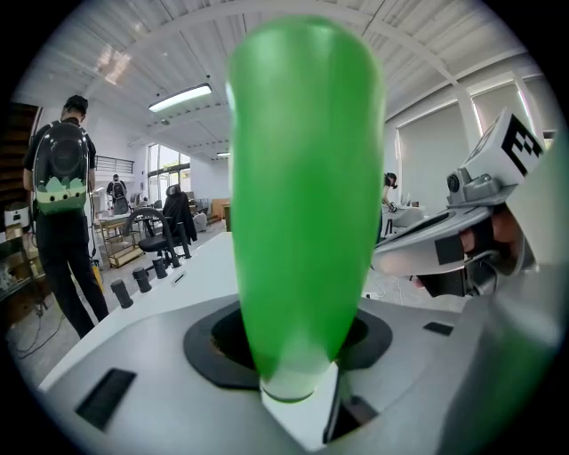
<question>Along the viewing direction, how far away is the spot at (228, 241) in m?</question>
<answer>It's 1.03 metres away.</answer>
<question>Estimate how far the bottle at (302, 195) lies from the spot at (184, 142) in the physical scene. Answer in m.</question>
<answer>5.20 metres</answer>
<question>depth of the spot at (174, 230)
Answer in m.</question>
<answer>The depth is 1.37 metres.</answer>
